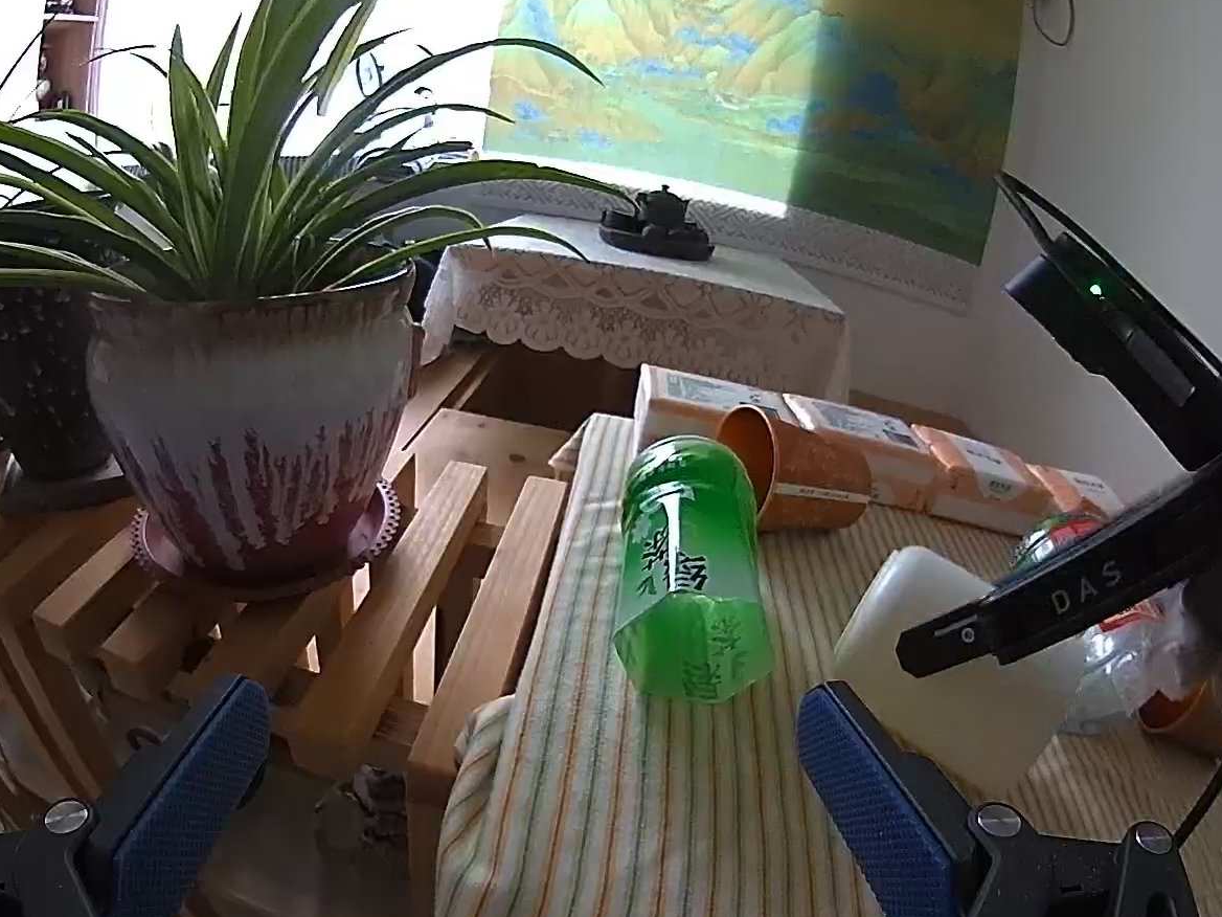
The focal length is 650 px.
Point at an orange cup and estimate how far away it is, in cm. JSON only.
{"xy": [807, 481], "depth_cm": 33.7}
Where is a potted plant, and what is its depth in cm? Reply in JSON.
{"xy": [249, 320], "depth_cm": 21.3}
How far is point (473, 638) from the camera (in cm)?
30.0
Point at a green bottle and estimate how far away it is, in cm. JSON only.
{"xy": [691, 636], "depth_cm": 23.1}
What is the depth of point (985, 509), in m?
0.41
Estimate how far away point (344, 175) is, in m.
0.27
